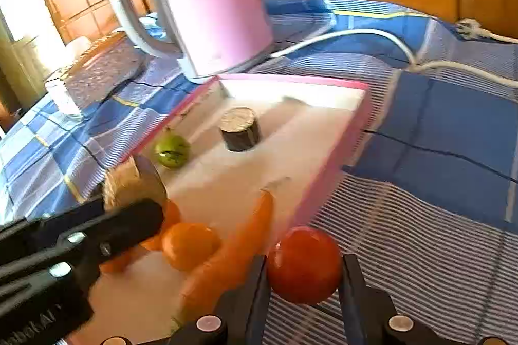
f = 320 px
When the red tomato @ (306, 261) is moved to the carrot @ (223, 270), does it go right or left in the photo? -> Left.
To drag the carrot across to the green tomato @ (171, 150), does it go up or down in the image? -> Up.
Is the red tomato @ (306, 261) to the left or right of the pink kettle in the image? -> Right.
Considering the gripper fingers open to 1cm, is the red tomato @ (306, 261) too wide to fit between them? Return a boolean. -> True
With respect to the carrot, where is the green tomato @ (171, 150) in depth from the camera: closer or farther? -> Farther.
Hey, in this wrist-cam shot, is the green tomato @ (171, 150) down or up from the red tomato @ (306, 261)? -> Up.
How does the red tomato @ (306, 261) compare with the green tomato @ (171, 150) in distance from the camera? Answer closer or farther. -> Closer.
